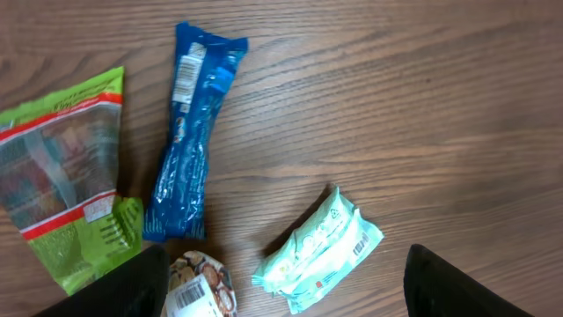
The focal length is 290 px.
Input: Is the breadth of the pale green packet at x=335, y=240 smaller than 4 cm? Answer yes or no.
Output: no
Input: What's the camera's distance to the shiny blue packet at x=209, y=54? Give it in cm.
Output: about 22.8 cm
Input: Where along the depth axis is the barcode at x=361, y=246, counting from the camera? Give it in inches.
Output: about 11.3 in
